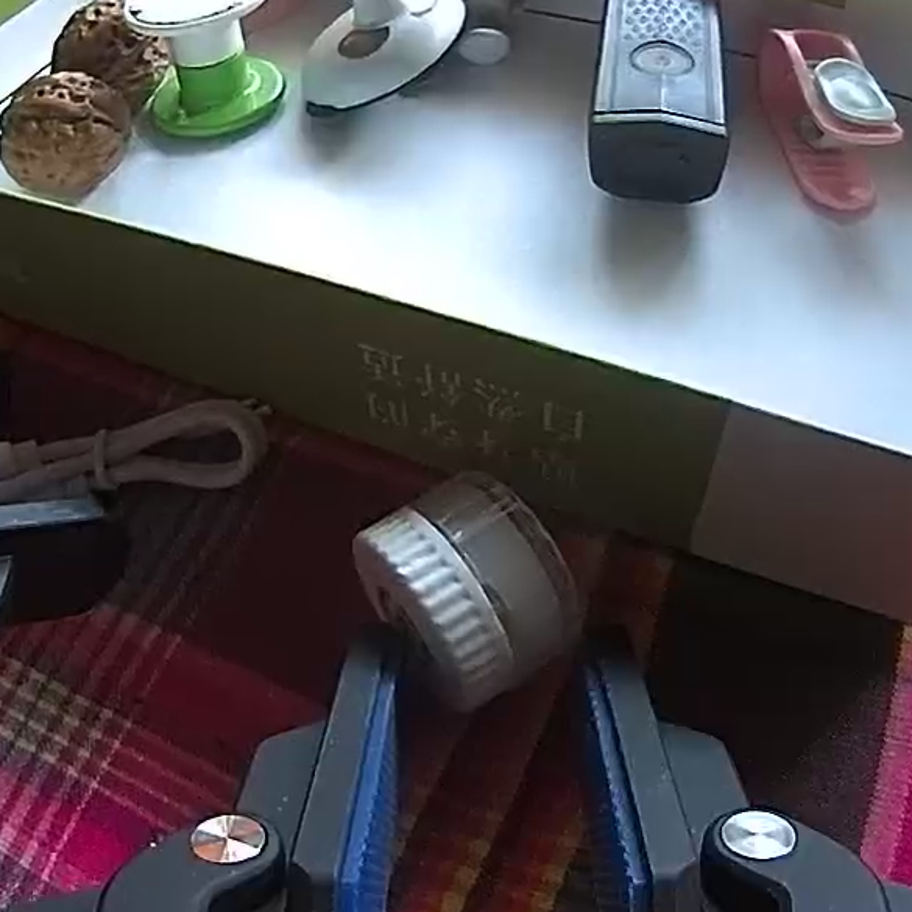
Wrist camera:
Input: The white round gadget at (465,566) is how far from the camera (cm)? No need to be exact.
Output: 11 cm
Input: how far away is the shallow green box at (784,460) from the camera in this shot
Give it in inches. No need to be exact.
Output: 4 in
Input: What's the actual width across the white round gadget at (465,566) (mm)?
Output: 21 mm
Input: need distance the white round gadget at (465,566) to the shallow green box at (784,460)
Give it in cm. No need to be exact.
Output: 4 cm
